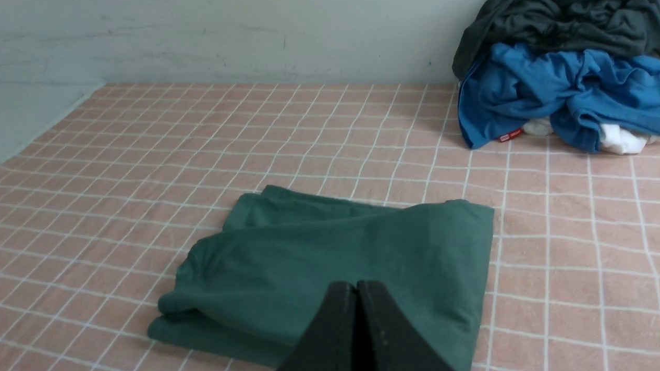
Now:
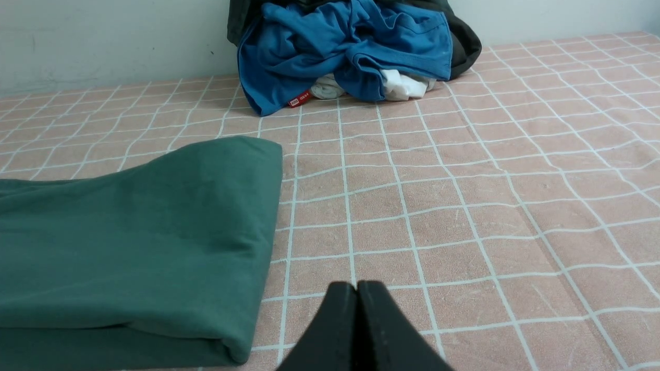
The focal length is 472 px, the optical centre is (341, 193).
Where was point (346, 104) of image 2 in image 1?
[556, 147]
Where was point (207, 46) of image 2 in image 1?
[426, 58]
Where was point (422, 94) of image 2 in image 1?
[639, 150]
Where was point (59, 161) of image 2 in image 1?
[307, 170]
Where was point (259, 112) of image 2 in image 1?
[470, 146]
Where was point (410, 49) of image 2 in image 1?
[637, 103]
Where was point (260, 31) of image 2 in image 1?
[485, 67]
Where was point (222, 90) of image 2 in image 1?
[436, 107]
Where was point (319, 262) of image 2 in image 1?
[517, 336]
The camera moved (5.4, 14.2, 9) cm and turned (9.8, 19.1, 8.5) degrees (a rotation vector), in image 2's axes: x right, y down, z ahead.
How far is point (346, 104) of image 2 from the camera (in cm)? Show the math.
In image 1: (556, 147)
Lens distortion: small
Without the rotation = (556, 147) rotated by (-9.8, -19.1, -8.5) degrees = (383, 211)
Parallax in y = 211 - 104 = 107 px
Pixels from centre = 211 - 193 = 18 px
Depth = (focal length * move down - pixels from centre * move ahead) / parallax = (472 * 14.2 - 18 * 9) / 107 = (6702.4 - 162) / 107 = 6540.4 / 107 = 61.1 cm
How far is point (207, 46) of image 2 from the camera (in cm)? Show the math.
In image 1: (426, 58)
Lens distortion: small
Without the rotation = (426, 58) rotated by (-9.8, -19.1, -8.5) degrees = (253, 143)
Parallax in y = 143 - 46 = 97 px
Pixels from centre = 143 - 193 = -50 px
Depth = (focal length * move down - pixels from centre * move ahead) / parallax = (472 * 14.2 - (-50) * 9) / 97 = (6702.4 - (-450)) / 97 = 7152.4 / 97 = 73.7 cm
